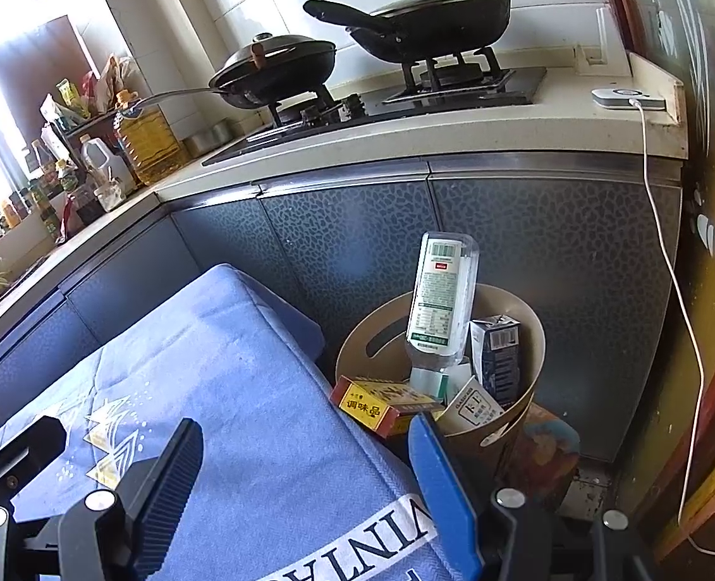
Which is farther out, pixel <100, 42> or pixel <376, 38>?
=> pixel <100, 42>
Estimate the camera's range to pixel <609, 297>. Give it in cm. Roughly is fine.
=> 49
Camera-to-pixel <603, 499> range? Give it in cm. Roughly is fine.
=> 66
Which sits closer to the camera, pixel <326, 502> or pixel <72, 186>, in this frame?
=> pixel <326, 502>
distance camera pixel <114, 286>
Give it in cm. Roughly is fine.
=> 86
